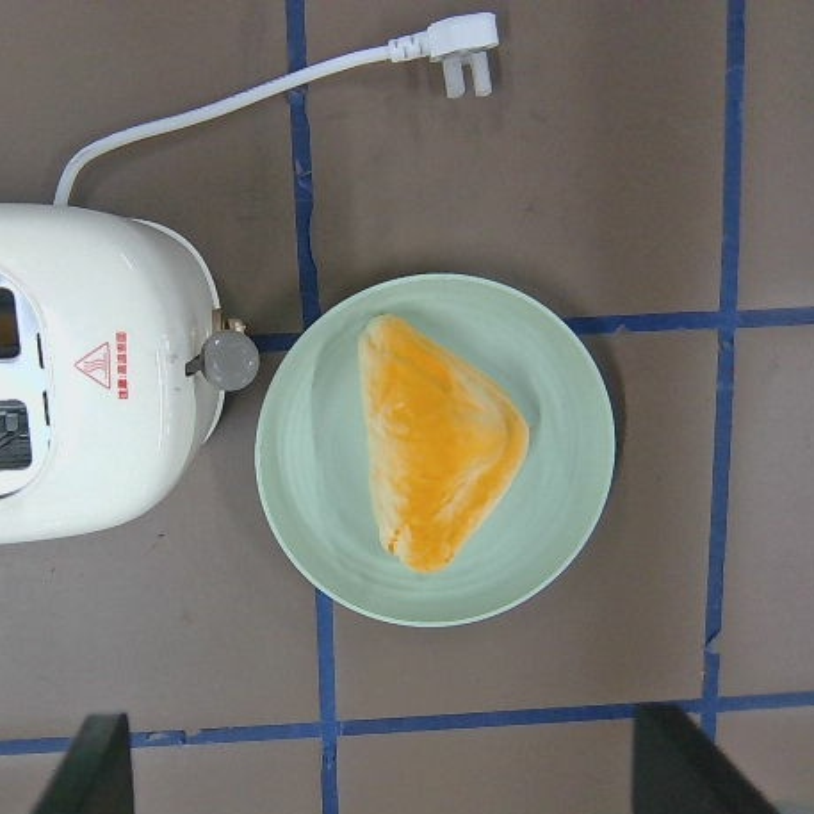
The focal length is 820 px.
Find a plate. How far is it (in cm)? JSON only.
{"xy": [561, 517], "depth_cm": 47.7}
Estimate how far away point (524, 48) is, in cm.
44.5
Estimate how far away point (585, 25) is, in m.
0.444
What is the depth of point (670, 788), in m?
0.130
